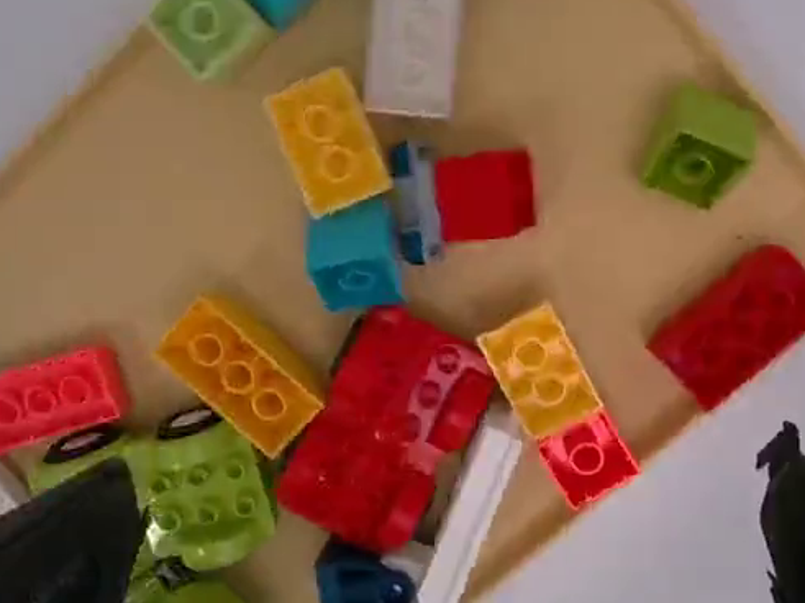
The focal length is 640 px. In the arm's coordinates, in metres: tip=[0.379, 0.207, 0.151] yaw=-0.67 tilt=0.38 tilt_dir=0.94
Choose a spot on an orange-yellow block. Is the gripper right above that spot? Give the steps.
Orange-yellow block: at (541, 372)
Going straight down, the gripper lands at: (457, 306)
Error right in the picture ~ 0.033 m
Error up in the picture ~ -0.022 m
Picture right, in the arm's axes = (cos(yaw), sin(yaw)) = (cos(-0.67), sin(-0.67)) = (0.784, -0.621)
Picture up, in the arm's axes = (-sin(yaw), cos(yaw)) = (0.621, 0.784)
Move = error right * picture right + error up * picture up = 0.033 * (0.784, -0.621) + (-0.022) * (0.621, 0.784) = (0.012, -0.038) m
Target = tip + move = (0.379, 0.207) + (0.012, -0.038) = (0.391, 0.169) m
Distance to move = sqrt(0.012**2 + (-0.038)**2) = 0.040 m
Lined up (within 0.02 m)? 0.040 >= 0.02, so no
